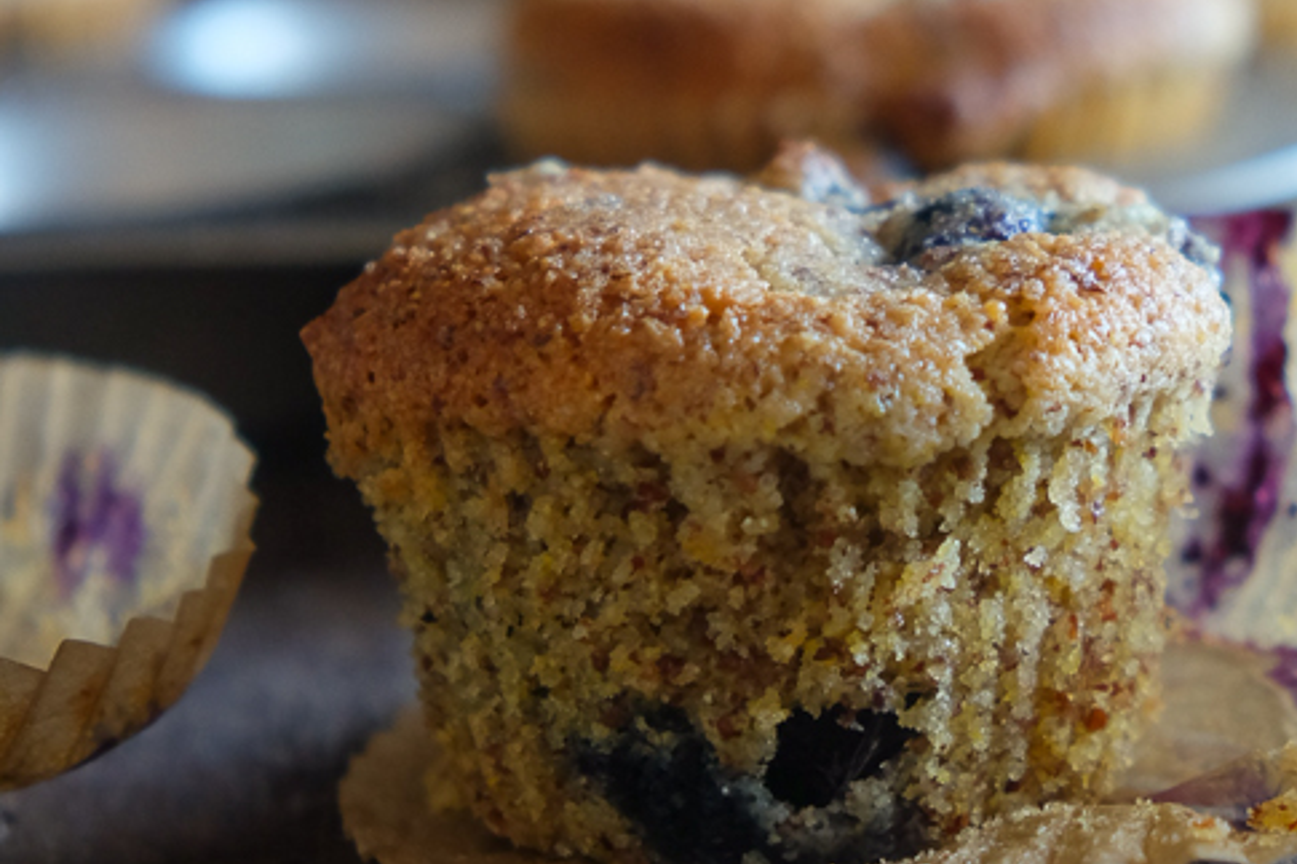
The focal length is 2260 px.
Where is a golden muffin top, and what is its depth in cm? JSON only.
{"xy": [768, 314], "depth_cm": 14.8}
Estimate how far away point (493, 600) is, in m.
0.157
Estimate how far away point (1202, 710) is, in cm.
18.1
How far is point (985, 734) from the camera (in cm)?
15.8
